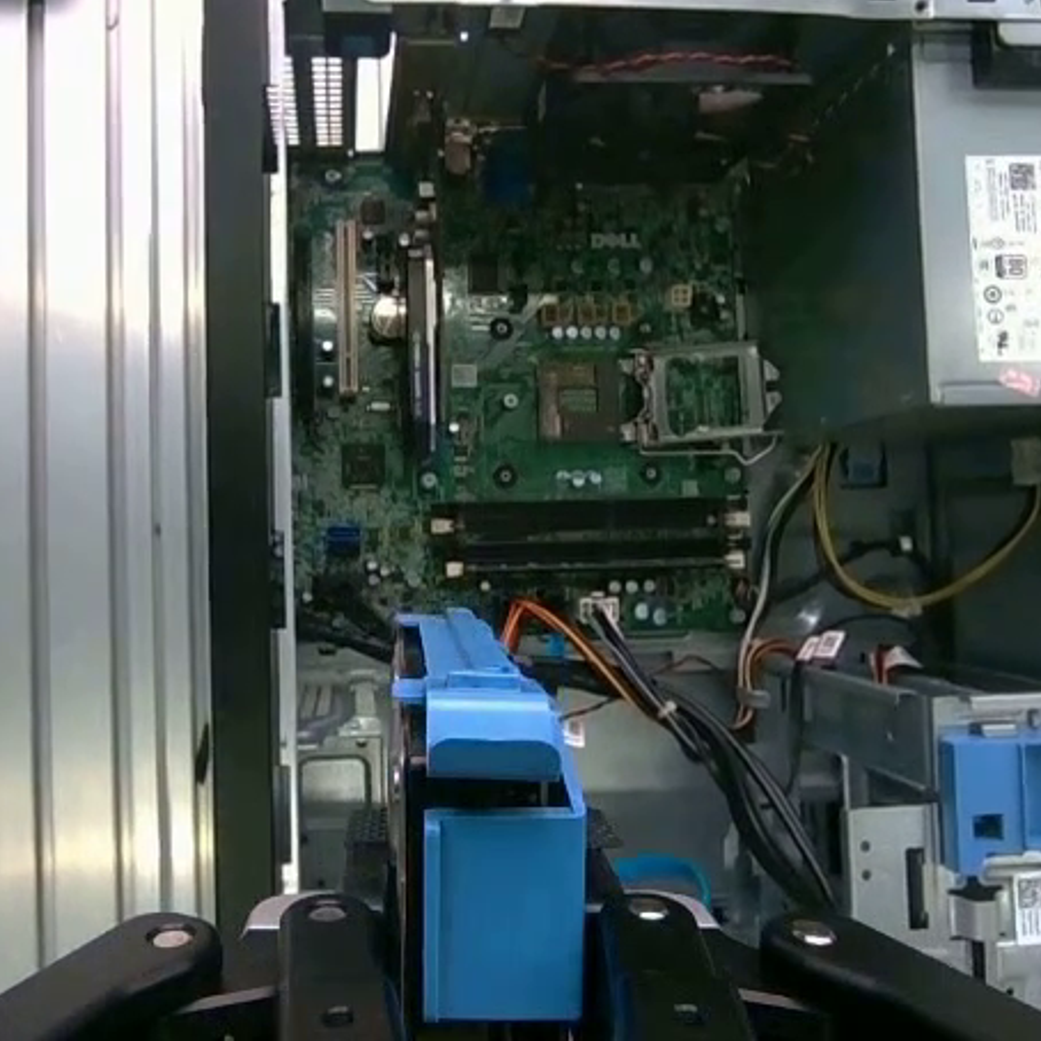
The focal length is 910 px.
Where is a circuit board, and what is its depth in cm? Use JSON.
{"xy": [558, 285], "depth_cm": 46.6}
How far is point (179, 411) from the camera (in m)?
0.470
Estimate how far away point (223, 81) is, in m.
0.300
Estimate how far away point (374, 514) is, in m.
0.454
